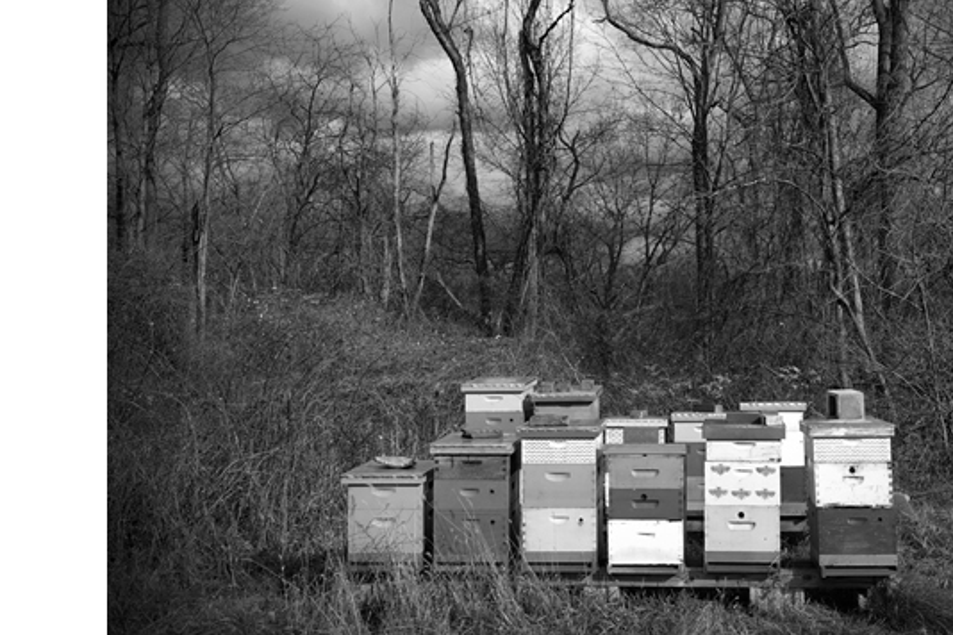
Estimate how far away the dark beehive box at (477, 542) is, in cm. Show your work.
Opposite edges: (432, 539), (511, 539)
Physical size ≈ 34.3 cm
Apparent size = 511 - 432 = 79 px
Focal length ≈ 990 px
Distance from the camera = focal length · physical size / apparent size = 990 · 34.3 / 79 = 429.8 cm
